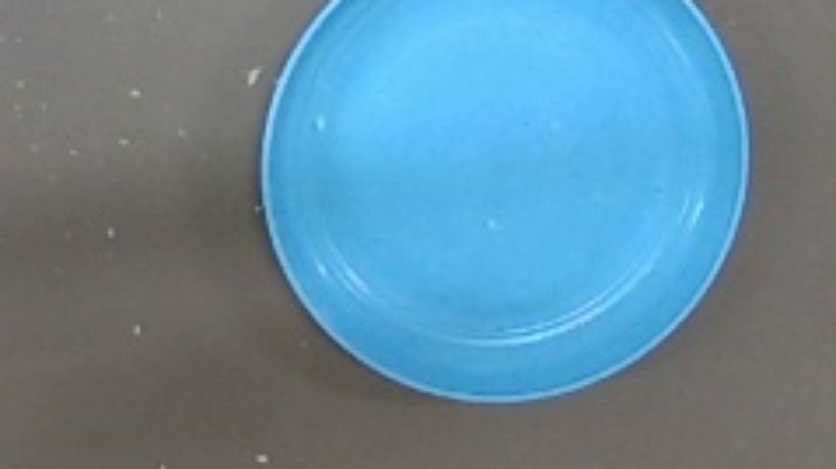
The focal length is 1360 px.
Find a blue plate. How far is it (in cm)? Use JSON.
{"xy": [505, 141], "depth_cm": 56.5}
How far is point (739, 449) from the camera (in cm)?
59.3
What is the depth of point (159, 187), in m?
0.571
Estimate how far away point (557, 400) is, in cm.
58.8
